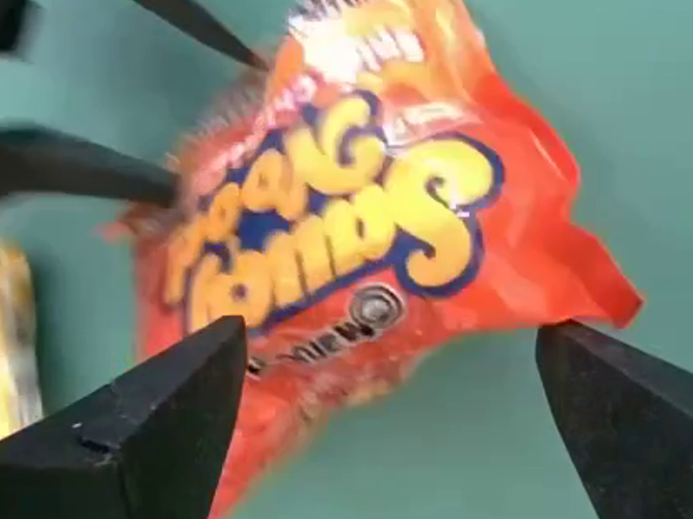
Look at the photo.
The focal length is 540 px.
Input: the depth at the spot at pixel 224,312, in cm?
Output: 13.5
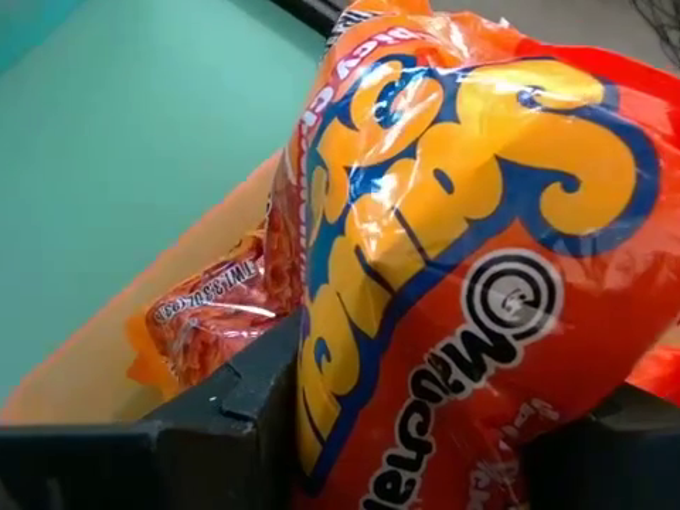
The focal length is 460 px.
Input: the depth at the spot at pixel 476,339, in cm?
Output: 6.0
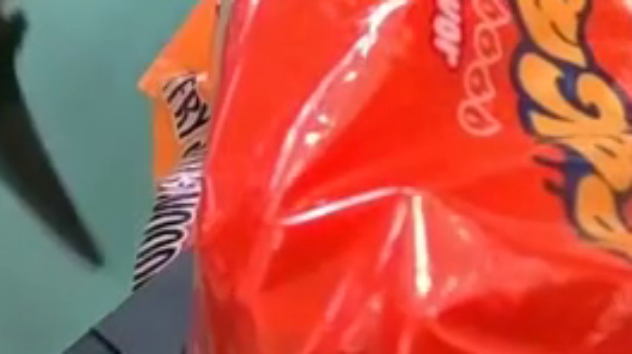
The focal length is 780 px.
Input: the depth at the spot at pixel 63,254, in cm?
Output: 26.8
